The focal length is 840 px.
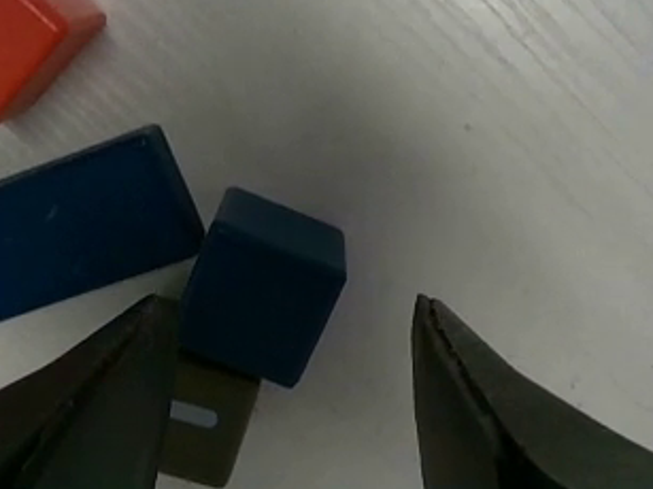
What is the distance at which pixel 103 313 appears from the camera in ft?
0.677

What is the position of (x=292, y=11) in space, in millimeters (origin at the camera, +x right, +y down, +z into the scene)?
(-7, -51, 182)

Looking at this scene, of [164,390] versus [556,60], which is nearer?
[164,390]

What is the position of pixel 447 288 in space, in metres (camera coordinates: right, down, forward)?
(0.030, 0.011, 0.204)

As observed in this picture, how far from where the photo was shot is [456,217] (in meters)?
0.198

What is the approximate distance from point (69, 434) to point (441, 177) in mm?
124

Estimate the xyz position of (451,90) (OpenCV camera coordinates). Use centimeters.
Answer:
(2.8, -3.5, 18.8)

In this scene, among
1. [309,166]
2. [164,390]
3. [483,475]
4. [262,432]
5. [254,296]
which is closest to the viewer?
[483,475]

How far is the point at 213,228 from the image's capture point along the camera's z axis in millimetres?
170

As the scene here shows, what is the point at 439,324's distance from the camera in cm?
13.0

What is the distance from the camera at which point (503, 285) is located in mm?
204

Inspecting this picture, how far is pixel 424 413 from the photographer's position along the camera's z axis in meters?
0.137

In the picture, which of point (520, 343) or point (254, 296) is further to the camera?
point (520, 343)

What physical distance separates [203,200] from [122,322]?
0.226 ft

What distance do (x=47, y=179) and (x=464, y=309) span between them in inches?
4.04

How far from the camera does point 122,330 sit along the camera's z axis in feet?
0.416

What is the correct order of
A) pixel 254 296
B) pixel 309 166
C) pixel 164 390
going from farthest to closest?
pixel 309 166 > pixel 254 296 > pixel 164 390

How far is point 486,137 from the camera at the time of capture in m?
0.192

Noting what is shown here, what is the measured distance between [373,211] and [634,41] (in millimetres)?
70

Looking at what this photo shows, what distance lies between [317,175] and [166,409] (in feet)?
0.233

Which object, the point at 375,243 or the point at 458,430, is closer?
the point at 458,430

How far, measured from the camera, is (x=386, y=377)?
0.696 feet

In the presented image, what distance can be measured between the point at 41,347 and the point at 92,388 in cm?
11.7
